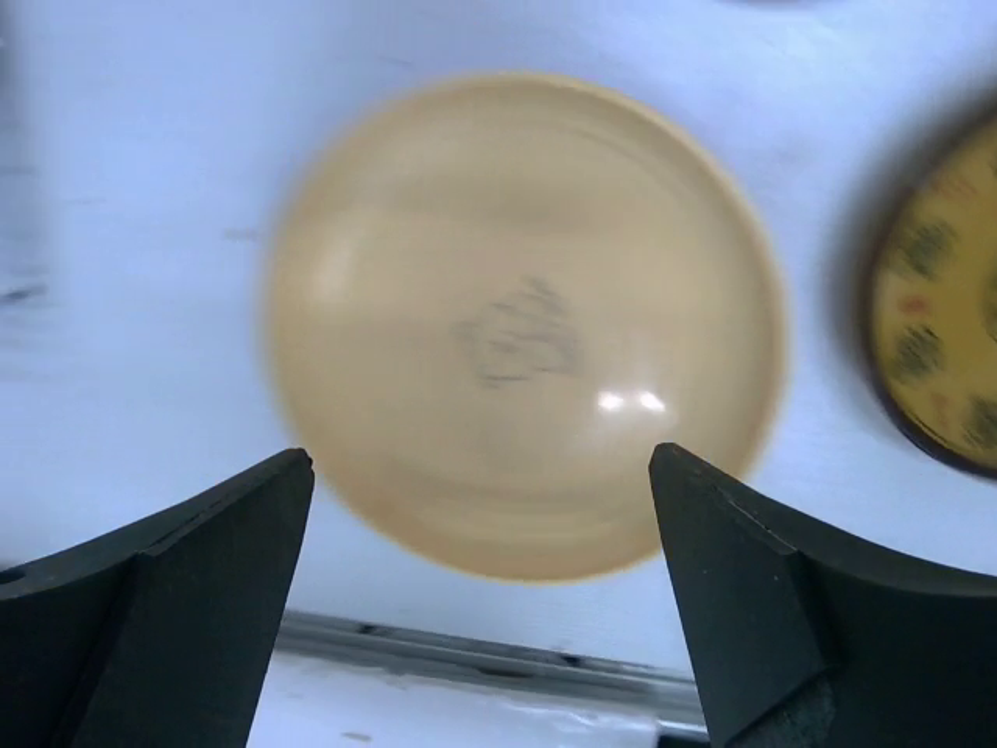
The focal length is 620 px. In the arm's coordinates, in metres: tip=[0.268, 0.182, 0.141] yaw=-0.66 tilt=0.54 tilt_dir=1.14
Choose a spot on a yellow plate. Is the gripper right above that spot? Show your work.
Yellow plate: at (522, 320)
Spot straight below the gripper: (528, 330)
Offset right in the picture ≈ -0.002 m
Offset up in the picture ≈ 0.005 m
Picture right, in the arm's axes = (cos(yaw), sin(yaw)) = (cos(-0.66), sin(-0.66)) = (0.790, -0.613)
Picture up, in the arm's axes = (-sin(yaw), cos(yaw)) = (0.613, 0.790)
Move = offset right × picture right + offset up × picture up = -0.002 × (0.790, -0.613) + 0.005 × (0.613, 0.790) = (0.001, 0.005) m
Goal = tip + move = (0.268, 0.182) + (0.001, 0.005) = (0.269, 0.187) m
Length of the move = √(0.001² + 0.005²) = 0.005 m
Lined up (within 0.02 m)? 0.005 < 0.02, so yes
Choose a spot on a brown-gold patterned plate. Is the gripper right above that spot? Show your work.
Brown-gold patterned plate: at (943, 312)
Spot straight below the gripper: (528, 330)
Offset right in the picture ≈ 0.157 m
Offset up in the picture ≈ 0.012 m
Picture right, in the arm's axes = (cos(yaw), sin(yaw)) = (cos(-0.66), sin(-0.66)) = (0.790, -0.613)
Picture up, in the arm's axes = (-sin(yaw), cos(yaw)) = (0.613, 0.790)
Move = offset right × picture right + offset up × picture up = 0.157 × (0.790, -0.613) + 0.012 × (0.613, 0.790) = (0.131, -0.087) m
Goal = tip + move = (0.268, 0.182) + (0.131, -0.087) = (0.399, 0.095) m
Length of the move = √(0.131² + (-0.087)²) = 0.157 m
Lined up (within 0.02 m)? 0.157 ≥ 0.02, so no
